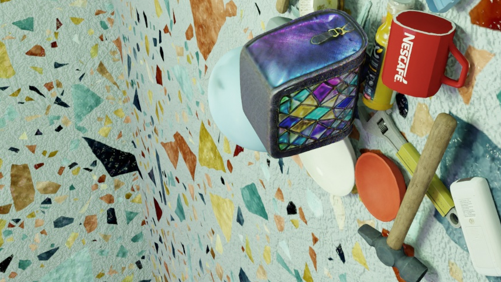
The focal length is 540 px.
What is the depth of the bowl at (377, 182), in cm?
92.7
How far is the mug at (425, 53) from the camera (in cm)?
75.0
